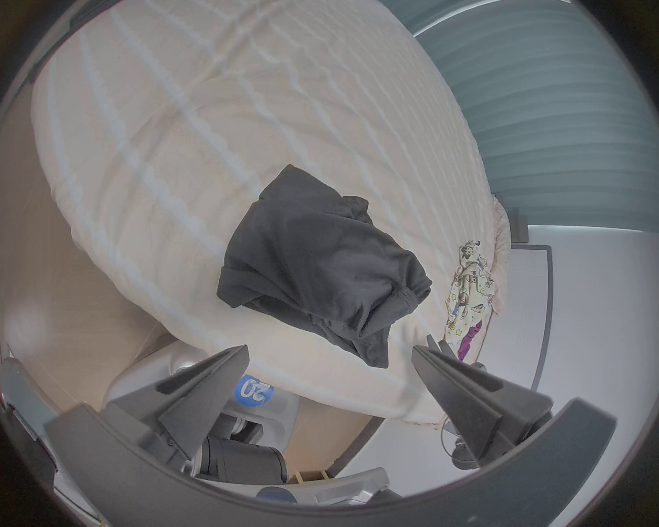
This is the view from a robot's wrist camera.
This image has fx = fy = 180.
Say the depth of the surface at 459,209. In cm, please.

50.3 centimetres

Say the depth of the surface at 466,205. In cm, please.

55.1 centimetres

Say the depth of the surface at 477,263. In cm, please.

47.4 centimetres

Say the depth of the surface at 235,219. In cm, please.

16.8 centimetres

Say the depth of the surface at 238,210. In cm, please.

16.9 centimetres

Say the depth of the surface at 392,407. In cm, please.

35.8 centimetres

